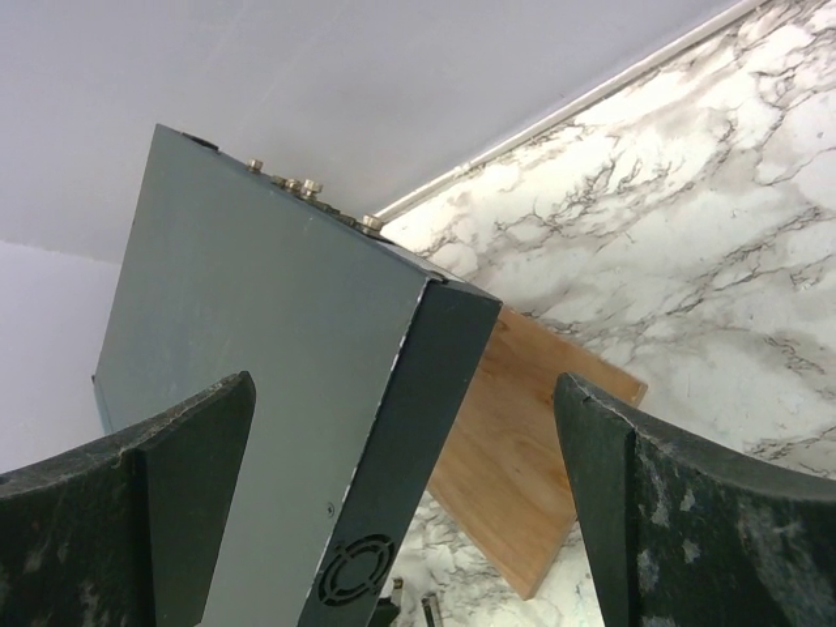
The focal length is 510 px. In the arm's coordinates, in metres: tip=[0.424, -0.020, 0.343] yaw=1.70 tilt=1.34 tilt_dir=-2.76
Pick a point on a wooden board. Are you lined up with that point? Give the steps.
Wooden board: pixel (500, 482)
Going straight down, the gripper lands at: (755, 453)
Gap right in the picture ≈ -0.221 m
Gap up in the picture ≈ -0.009 m
Picture right, in the arm's axes = (cos(yaw), sin(yaw)) = (cos(1.70), sin(1.70)) = (-0.129, 0.992)
Picture up, in the arm's axes = (-sin(yaw), cos(yaw)) = (-0.992, -0.129)
Move = gap right × picture right + gap up × picture up = -0.221 × (-0.129, 0.992) + (-0.009) × (-0.992, -0.129) = (0.037, -0.218) m
New position = tip + move = (0.424, -0.020) + (0.037, -0.218) = (0.461, -0.238) m
Length of the move = √(0.037² + (-0.218)²) = 0.221 m
Lined up (within 0.02 m)? 0.221 ≥ 0.02, so no
